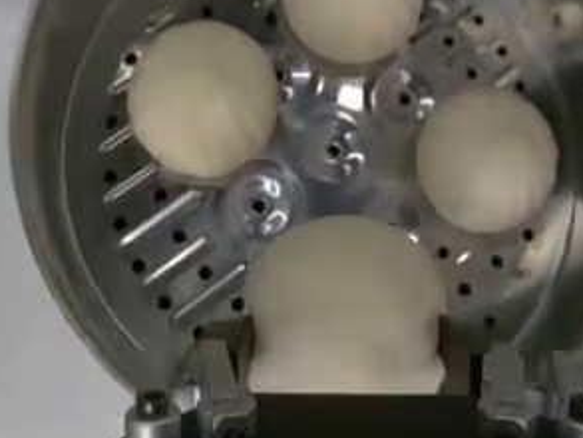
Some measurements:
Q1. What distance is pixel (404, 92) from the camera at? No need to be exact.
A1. Roughly 357 millimetres from the viewpoint.

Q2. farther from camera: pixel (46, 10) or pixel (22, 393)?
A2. My answer is pixel (22, 393).

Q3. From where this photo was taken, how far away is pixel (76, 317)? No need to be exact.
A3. It's 262 millimetres away.

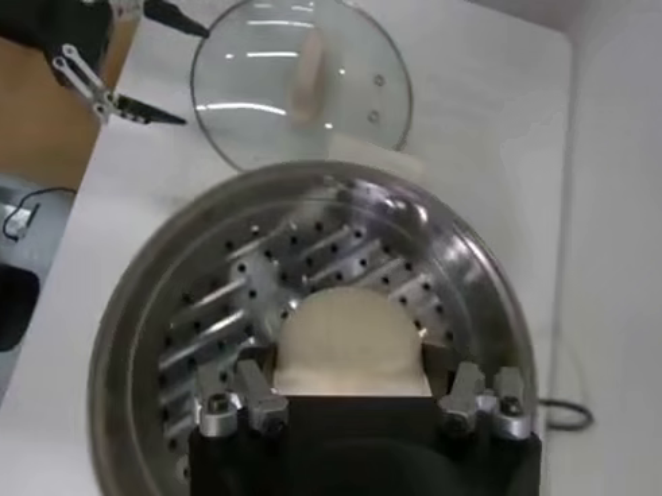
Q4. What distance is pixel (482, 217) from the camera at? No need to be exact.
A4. Roughly 567 millimetres from the viewpoint.

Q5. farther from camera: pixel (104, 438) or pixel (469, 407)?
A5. My answer is pixel (104, 438).

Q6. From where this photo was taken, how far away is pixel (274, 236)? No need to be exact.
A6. It's 365 millimetres away.

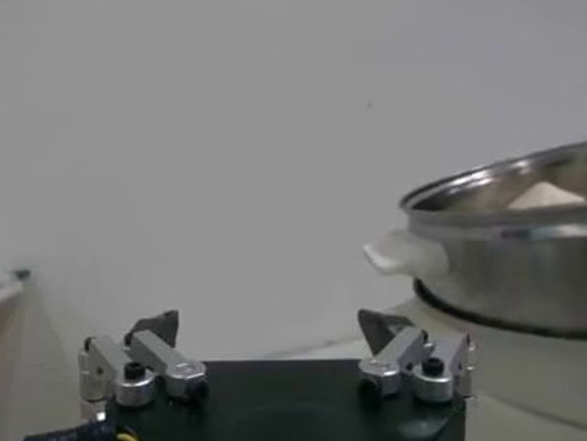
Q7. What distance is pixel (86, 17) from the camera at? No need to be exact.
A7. Roughly 598 millimetres from the viewpoint.

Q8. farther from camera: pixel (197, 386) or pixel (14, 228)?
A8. My answer is pixel (14, 228).

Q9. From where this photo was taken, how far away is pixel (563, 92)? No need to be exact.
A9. It's 649 millimetres away.

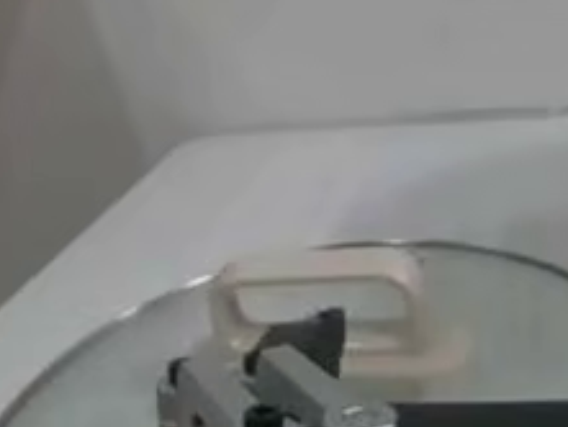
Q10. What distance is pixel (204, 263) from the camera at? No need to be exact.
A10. Roughly 523 millimetres from the viewpoint.

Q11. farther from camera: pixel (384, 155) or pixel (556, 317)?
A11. My answer is pixel (384, 155).

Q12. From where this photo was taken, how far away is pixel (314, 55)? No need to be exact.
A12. It's 703 millimetres away.

